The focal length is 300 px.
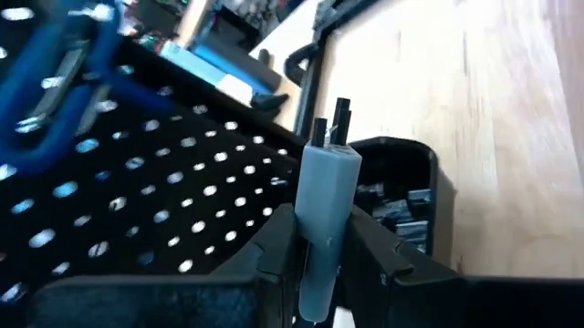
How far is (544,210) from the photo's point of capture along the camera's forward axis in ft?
0.61

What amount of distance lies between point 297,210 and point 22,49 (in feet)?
0.45

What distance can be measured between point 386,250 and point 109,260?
150 millimetres

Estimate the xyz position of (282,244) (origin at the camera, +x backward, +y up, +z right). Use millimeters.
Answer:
(-72, -19, -3)

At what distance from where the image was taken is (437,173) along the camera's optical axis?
0.533ft

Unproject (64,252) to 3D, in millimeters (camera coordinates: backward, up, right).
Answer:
(-144, -43, -113)

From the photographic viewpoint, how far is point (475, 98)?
0.25 meters

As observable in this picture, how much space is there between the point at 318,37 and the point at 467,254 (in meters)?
0.40

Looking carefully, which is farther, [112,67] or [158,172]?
[158,172]

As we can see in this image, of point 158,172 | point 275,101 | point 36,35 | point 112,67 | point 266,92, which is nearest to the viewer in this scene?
point 36,35

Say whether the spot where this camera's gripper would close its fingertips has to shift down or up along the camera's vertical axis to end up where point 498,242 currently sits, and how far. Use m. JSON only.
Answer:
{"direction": "down", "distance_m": 0.033}

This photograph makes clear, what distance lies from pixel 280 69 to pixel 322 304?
766 millimetres

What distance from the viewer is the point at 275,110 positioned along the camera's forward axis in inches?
27.83

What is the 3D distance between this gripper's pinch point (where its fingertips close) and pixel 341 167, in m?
0.03

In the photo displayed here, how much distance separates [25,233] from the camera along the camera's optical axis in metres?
0.14

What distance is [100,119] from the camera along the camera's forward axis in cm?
14.9

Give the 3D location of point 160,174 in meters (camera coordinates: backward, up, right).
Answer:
(-0.172, -0.005, -0.078)

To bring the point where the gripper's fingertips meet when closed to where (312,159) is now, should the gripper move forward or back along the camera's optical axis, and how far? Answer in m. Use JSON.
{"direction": "back", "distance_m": 0.021}

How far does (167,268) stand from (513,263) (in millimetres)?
217

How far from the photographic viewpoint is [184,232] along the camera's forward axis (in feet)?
0.60

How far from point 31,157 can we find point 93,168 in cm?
3.3

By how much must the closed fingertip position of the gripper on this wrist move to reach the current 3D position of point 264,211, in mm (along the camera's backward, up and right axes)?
(-112, -15, -32)

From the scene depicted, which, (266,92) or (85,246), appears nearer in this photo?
(85,246)

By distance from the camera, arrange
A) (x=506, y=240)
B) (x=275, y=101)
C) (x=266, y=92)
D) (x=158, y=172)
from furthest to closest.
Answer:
(x=266, y=92) → (x=275, y=101) → (x=506, y=240) → (x=158, y=172)

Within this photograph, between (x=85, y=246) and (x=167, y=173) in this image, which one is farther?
(x=167, y=173)

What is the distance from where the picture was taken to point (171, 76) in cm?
18.3

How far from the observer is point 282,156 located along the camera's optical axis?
23.5 centimetres
